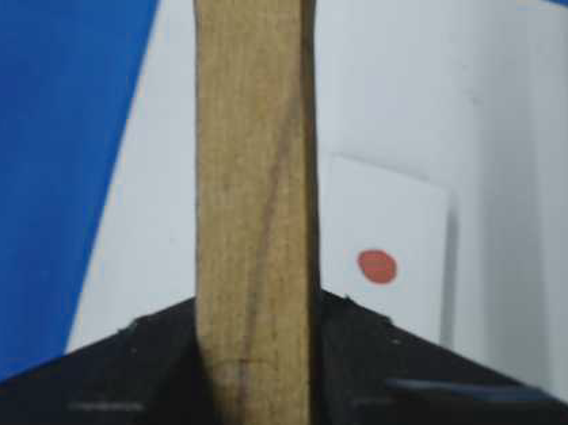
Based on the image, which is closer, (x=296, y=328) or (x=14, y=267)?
(x=296, y=328)

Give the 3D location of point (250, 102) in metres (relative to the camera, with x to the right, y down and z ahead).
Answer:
(-0.005, -0.015, 0.125)

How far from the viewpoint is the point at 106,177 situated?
36.3cm

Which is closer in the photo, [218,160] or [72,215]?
[218,160]

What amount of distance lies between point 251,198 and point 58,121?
0.261 metres

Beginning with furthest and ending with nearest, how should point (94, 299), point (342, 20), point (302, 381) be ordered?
1. point (342, 20)
2. point (94, 299)
3. point (302, 381)

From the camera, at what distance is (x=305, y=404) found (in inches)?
4.67

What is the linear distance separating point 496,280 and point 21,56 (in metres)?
0.227

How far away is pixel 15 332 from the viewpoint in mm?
327

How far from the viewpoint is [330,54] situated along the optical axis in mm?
418

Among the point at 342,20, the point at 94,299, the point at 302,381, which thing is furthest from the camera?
the point at 342,20

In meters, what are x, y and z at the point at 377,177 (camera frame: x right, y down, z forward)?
(0.039, -0.014, 0.367)

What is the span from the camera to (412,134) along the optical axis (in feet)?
1.345

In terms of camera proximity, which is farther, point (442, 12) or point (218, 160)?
point (442, 12)

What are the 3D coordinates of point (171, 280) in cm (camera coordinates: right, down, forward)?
(-4.4, 2.7, 34.5)

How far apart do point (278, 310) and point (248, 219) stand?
0.013m

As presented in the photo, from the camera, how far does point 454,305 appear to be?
378mm

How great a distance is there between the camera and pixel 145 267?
13.60 inches

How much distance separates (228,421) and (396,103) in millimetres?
313

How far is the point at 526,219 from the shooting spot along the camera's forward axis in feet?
1.343

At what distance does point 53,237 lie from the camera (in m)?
0.348

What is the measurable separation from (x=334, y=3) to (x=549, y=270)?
0.163 meters

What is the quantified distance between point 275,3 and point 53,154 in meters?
0.252
